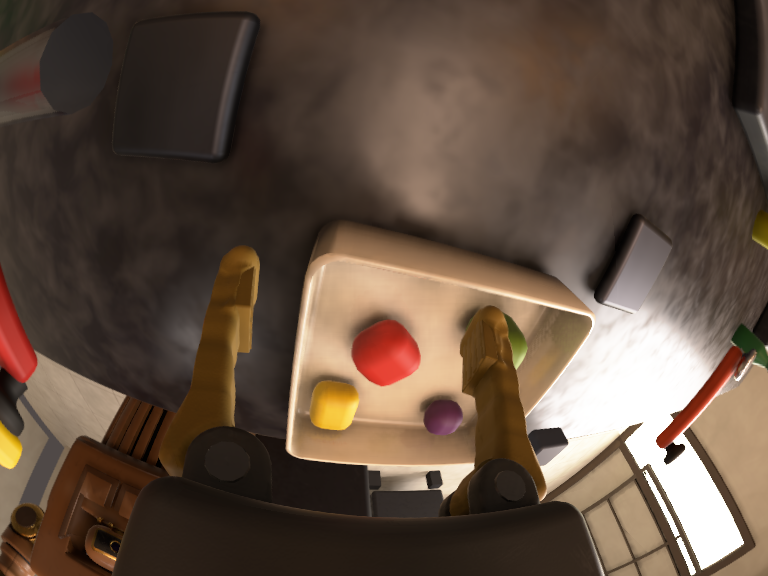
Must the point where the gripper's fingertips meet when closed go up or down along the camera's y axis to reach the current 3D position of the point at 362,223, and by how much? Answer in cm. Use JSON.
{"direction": "up", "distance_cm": 4.6}

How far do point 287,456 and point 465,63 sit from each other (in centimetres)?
123.6

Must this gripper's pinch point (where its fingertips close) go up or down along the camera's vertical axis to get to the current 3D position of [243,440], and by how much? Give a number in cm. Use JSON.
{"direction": "down", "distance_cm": 2.5}

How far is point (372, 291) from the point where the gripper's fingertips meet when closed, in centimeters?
5.7

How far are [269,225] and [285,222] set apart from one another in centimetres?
1.1

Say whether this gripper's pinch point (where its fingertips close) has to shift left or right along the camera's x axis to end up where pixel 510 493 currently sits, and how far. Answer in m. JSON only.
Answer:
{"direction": "right", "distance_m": 0.037}

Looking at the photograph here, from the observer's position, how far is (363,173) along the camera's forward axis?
0.161 m

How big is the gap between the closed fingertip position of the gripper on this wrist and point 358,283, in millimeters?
54

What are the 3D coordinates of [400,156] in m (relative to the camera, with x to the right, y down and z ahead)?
(0.009, -0.075, 0.158)

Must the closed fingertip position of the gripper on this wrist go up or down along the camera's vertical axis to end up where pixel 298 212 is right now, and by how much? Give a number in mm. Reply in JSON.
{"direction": "up", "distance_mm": 52}

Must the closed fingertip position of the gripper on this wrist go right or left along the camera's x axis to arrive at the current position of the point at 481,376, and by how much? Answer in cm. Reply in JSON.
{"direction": "right", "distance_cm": 4.6}

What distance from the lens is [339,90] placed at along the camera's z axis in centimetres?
13.5

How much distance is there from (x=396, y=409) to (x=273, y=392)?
0.115 meters

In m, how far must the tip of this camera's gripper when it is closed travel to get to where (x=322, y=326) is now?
0.079

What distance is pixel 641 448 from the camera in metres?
2.327

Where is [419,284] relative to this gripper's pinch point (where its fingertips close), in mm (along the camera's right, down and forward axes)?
(31, -9, 57)

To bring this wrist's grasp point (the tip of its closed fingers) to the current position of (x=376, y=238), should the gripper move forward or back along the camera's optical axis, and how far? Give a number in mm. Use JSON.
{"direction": "forward", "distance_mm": 20}

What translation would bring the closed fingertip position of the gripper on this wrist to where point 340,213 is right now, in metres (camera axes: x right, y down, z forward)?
(-0.019, -0.051, 0.037)

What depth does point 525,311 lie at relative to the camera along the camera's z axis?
214 millimetres

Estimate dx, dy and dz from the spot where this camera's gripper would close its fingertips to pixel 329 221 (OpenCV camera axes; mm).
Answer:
(-26, -47, 38)
